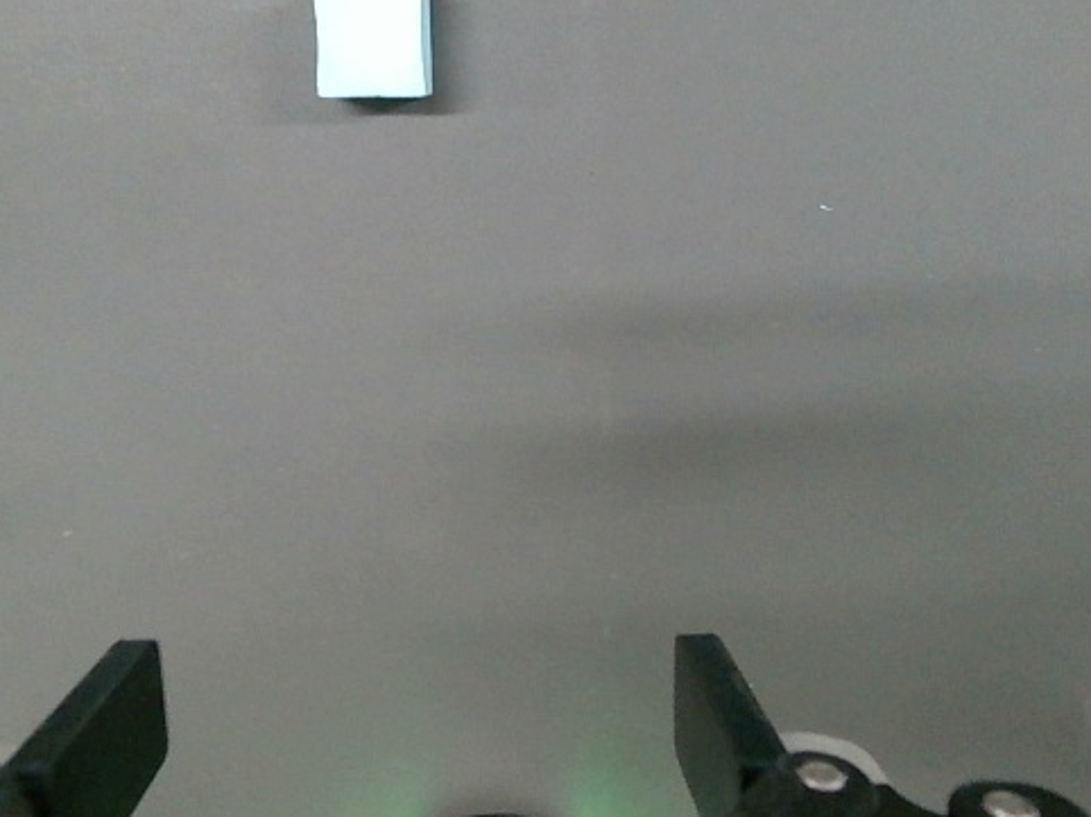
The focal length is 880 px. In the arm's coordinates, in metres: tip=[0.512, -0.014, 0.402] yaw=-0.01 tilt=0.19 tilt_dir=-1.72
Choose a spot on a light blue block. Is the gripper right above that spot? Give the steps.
Light blue block: at (372, 14)
Where the gripper would land: (477, 287)
Gap right in the picture ≈ -0.052 m
Gap up in the picture ≈ 0.156 m
Picture right, in the arm's axes = (cos(yaw), sin(yaw)) = (cos(-0.01), sin(-0.01)) = (1.000, -0.010)
Picture up, in the arm's axes = (-sin(yaw), cos(yaw)) = (0.010, 1.000)
Move = gap right × picture right + gap up × picture up = -0.052 × (1.000, -0.010) + 0.156 × (0.010, 1.000) = (-0.050, 0.157) m
New position = tip + move = (0.512, -0.014) + (-0.050, 0.157) = (0.462, 0.143) m
Length of the move = √((-0.050)² + 0.157²) = 0.165 m
Lined up (within 0.02 m)? 0.165 ≥ 0.02, so no
